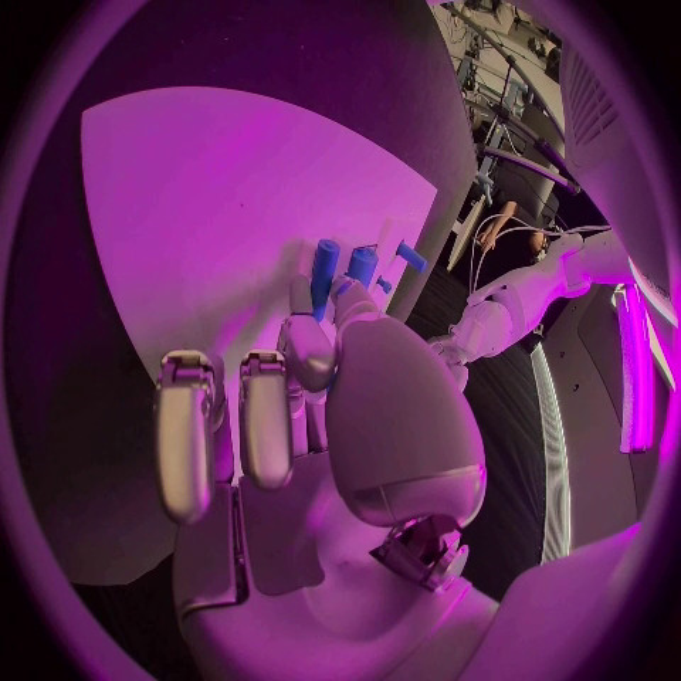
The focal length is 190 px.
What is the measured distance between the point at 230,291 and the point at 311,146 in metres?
0.083

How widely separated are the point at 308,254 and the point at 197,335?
0.089m

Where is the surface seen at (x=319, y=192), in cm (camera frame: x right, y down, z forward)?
(-1.0, -7.8, 11.1)

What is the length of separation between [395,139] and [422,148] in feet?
0.233

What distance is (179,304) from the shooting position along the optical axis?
0.257 ft

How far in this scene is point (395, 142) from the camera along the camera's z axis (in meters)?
0.133

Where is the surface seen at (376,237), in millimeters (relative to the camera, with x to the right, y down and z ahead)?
(46, -91, 197)

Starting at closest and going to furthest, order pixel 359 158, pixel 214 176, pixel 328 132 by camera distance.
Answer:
1. pixel 214 176
2. pixel 328 132
3. pixel 359 158

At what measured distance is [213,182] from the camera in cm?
6.2

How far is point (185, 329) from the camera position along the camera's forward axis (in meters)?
0.088

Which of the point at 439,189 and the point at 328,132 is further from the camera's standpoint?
the point at 439,189

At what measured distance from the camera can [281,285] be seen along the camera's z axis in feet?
0.435

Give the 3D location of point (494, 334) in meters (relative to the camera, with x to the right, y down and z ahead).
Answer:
(0.314, -0.009, 0.298)

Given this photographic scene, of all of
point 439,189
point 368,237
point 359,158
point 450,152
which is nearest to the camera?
point 359,158

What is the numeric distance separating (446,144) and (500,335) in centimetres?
29.3

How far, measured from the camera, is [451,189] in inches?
13.16

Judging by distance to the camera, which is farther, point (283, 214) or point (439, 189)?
point (439, 189)

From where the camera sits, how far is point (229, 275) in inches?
3.76

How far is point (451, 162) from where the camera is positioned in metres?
0.256

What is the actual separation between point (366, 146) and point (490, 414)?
1.671 metres

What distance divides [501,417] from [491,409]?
0.138 meters

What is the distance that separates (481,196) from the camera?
105.1 centimetres

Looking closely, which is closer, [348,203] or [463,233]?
[348,203]
